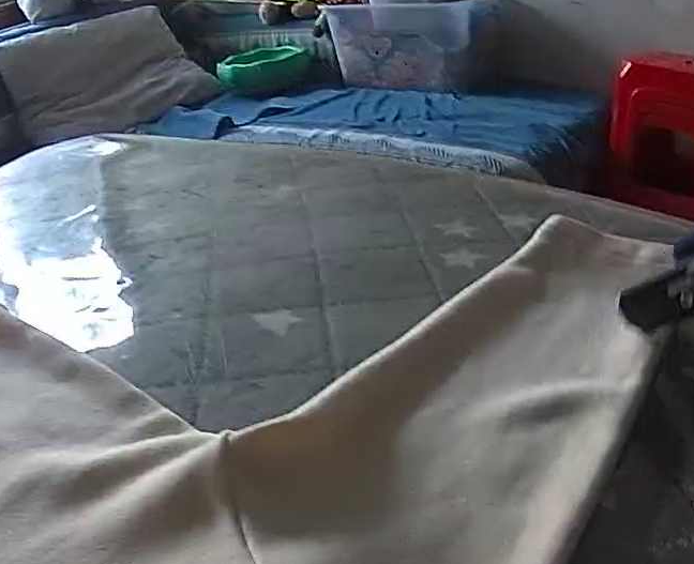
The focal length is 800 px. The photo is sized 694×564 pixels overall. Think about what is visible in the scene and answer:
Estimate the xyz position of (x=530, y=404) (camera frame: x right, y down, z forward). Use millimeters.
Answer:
(62, 39, 262)

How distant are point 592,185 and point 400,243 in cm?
147.5

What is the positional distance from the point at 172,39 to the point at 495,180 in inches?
84.85

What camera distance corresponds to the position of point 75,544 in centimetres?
21.5

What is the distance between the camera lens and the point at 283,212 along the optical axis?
1.517 feet

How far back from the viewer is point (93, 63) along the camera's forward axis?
220.7 centimetres

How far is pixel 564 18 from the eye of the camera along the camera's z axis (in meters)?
2.00

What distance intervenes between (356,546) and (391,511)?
1.7cm

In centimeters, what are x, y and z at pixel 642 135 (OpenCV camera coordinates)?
(65.7, -35.5, 168.2)

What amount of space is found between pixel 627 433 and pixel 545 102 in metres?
1.78

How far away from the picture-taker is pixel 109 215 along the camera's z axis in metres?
0.50

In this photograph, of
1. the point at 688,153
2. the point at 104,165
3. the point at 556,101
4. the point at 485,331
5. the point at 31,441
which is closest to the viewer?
the point at 31,441

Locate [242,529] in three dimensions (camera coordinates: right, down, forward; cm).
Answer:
(-2.9, 6.9, 21.4)

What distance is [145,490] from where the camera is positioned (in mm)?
228

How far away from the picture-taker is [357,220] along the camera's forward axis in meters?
0.43

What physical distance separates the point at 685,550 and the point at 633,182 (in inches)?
64.96

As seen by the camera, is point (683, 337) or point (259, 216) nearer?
point (683, 337)

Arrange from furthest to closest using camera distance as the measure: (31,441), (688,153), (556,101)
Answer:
(556,101)
(688,153)
(31,441)

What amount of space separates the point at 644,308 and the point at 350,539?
0.421ft

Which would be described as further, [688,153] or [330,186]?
[688,153]

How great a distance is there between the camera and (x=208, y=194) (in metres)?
0.51

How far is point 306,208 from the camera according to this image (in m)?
0.46

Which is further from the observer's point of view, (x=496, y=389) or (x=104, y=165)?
(x=104, y=165)
